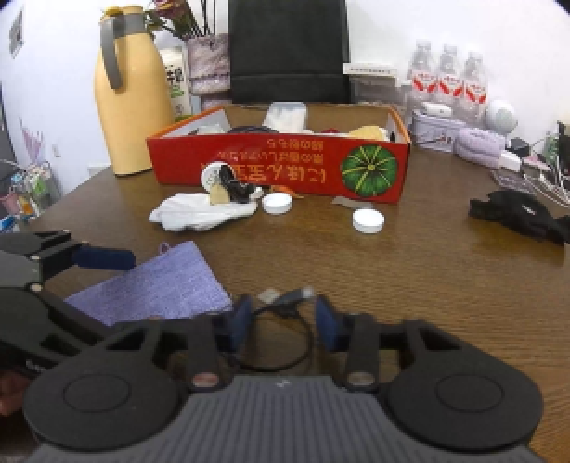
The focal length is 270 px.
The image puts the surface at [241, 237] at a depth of 239 millimetres.
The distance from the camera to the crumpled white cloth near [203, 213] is 252 millimetres.
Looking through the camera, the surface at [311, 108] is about 432 millimetres away.
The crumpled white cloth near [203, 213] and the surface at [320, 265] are 126 millimetres apart.
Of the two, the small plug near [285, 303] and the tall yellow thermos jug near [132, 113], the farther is the tall yellow thermos jug.
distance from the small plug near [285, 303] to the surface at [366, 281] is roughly 63 millimetres
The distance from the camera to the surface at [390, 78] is 372 millimetres.
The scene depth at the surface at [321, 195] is 289 millimetres.
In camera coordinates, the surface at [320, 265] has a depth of 204 millimetres.
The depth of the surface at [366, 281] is 188 millimetres.
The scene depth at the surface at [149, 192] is 334 millimetres.
